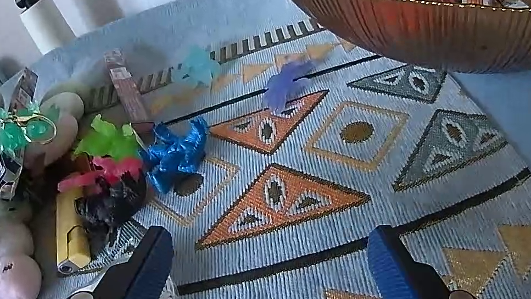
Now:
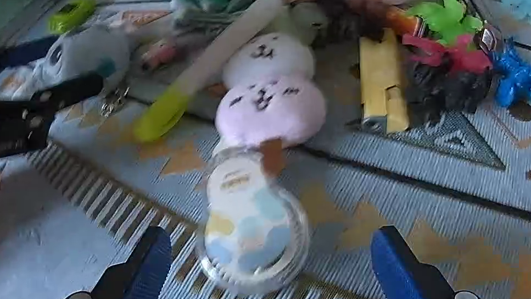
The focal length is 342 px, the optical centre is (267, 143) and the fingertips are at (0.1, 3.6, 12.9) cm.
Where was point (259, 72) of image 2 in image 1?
out of view
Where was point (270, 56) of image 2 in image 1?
out of view
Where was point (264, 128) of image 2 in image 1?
out of view
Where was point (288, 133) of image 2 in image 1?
out of view
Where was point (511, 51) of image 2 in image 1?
[162, 136]
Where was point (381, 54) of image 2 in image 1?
[66, 202]
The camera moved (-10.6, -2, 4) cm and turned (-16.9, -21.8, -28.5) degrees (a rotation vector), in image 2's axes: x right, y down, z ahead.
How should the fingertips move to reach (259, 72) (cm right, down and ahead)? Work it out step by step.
Same point in image 1: out of view, so can't triangulate
Estimated depth ~ 17.6 cm
Right of the camera = (x - centre x) * depth / focal length = (259 - 267) * 17.6 / 342 = -0.4 cm
Down from the camera = (y - centre y) * depth / focal length = (72 - 143) * 17.6 / 342 = -3.7 cm
From the fingertips = (right, down, depth) - fingertips = (-0.4, -3.7, 17.6) - (0.1, 3.6, 12.9) = (-0.5, -7.3, 4.7) cm
Between the fingers? no
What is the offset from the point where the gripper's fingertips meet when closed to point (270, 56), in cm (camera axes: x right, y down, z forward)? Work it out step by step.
Same point in image 1: out of view, so can't triangulate
Estimated depth ~ 18.1 cm
Right of the camera = (x - centre x) * depth / focal length = (270 - 267) * 18.1 / 342 = 0.2 cm
Down from the camera = (y - centre y) * depth / focal length = (56 - 143) * 18.1 / 342 = -4.6 cm
From the fingertips = (right, down, depth) - fingertips = (0.2, -4.6, 18.1) - (0.1, 3.6, 12.9) = (0.1, -8.2, 5.2) cm
Between the fingers? no
